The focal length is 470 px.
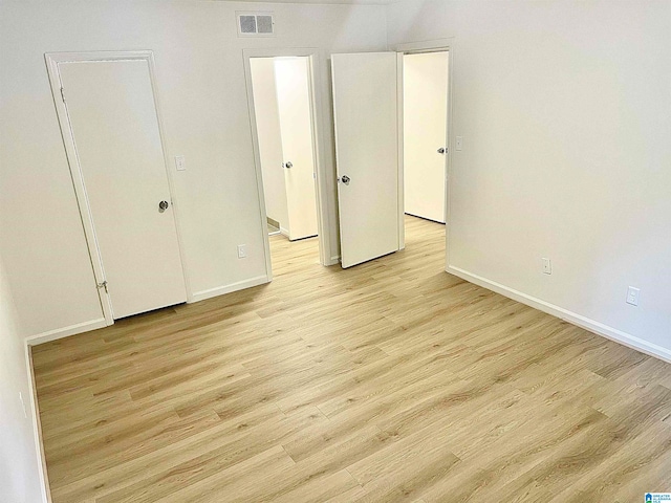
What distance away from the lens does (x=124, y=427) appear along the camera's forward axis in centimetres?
265

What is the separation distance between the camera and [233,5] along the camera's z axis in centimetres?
372

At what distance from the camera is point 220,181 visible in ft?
13.3

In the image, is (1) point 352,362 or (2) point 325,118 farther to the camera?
(2) point 325,118

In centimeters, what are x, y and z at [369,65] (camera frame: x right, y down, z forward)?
(31, -171, 434)

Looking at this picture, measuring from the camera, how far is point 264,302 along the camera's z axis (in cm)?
412

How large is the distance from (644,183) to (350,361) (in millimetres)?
2115

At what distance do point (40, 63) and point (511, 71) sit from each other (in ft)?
10.8

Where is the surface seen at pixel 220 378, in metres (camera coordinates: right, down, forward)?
(-0.74, 0.82, 3.05)

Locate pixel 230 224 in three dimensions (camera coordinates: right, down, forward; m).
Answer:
(-0.93, -0.24, 4.20)

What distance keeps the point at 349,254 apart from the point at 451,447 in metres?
2.59

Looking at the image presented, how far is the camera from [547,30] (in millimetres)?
3172

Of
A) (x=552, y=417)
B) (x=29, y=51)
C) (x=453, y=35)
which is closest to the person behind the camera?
(x=552, y=417)

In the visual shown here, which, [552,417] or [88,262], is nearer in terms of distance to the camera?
[552,417]

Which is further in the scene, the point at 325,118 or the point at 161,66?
the point at 325,118

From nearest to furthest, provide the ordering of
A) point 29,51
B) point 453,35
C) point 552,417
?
1. point 552,417
2. point 29,51
3. point 453,35

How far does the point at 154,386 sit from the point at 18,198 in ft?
5.40

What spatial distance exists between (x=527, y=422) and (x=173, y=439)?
73.9 inches

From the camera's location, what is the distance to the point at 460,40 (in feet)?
12.5

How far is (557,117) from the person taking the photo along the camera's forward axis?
3.26 m

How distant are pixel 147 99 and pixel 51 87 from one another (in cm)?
62

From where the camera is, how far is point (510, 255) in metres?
3.88

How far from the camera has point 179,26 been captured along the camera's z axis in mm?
3576
